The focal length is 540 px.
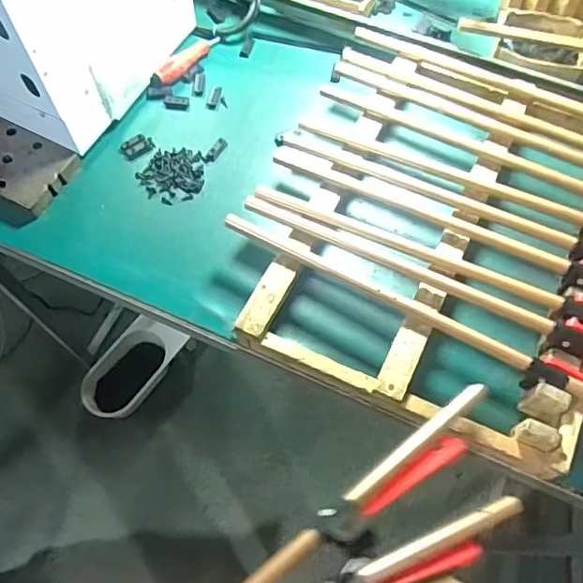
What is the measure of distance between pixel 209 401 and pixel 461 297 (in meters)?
0.965

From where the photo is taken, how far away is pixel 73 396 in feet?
4.827

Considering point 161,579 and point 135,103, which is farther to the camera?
point 161,579

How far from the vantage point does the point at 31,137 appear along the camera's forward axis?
74.1 cm

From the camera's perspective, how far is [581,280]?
602 millimetres

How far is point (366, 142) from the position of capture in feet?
2.364

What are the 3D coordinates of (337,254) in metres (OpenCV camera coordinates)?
(0.061, -0.048, 0.703)

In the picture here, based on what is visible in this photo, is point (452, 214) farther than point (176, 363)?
No

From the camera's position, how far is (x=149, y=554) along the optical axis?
131.0cm

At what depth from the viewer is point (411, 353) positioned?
1.908 feet

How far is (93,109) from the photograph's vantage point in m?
0.716

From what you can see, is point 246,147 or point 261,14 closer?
point 246,147

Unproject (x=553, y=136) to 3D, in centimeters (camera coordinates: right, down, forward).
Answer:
(34.8, -20.6, 71.5)

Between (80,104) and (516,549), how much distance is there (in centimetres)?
122.3

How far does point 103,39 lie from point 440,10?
1.852ft

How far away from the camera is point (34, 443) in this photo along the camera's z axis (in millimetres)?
1447

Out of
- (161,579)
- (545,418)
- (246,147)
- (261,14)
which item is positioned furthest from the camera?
(161,579)

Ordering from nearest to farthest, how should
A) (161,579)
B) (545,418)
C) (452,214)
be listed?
1. (545,418)
2. (452,214)
3. (161,579)

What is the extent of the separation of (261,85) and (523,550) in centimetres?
110.5

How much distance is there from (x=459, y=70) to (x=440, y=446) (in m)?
0.549

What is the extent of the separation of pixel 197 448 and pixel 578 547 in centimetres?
92.0

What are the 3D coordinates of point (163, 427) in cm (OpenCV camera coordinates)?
(-34.3, 36.5, 144.0)

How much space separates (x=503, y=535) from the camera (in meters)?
1.177
